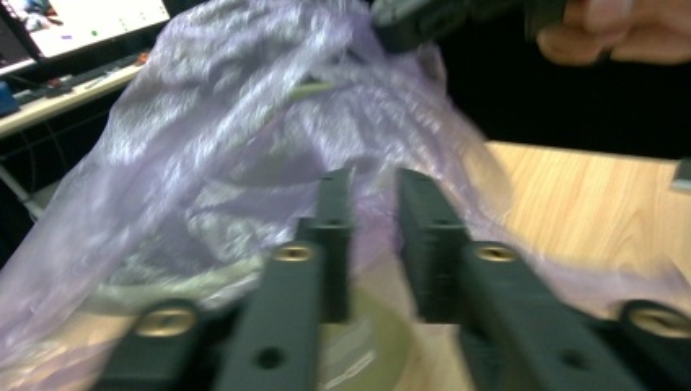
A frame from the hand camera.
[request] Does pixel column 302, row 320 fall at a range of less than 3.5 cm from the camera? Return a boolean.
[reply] false
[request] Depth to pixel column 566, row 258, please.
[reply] approximately 33.7 cm
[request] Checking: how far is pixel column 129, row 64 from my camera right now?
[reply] approximately 147.2 cm
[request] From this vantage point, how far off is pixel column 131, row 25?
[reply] approximately 167.4 cm
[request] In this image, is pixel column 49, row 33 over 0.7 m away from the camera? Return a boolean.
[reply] true
